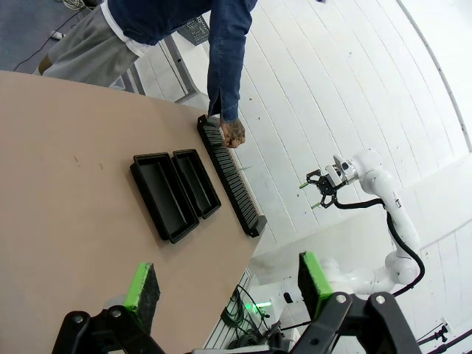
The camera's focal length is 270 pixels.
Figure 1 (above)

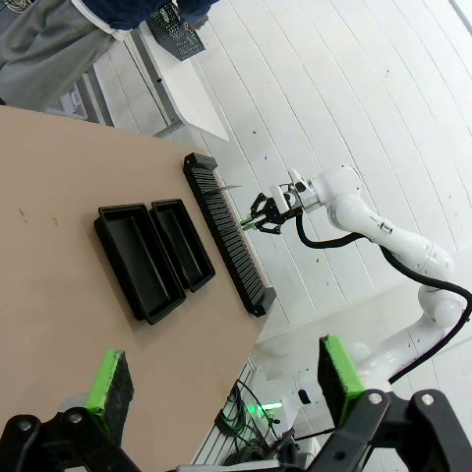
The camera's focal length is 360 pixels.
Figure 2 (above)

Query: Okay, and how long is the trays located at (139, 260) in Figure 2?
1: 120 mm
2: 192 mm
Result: 2: 192 mm
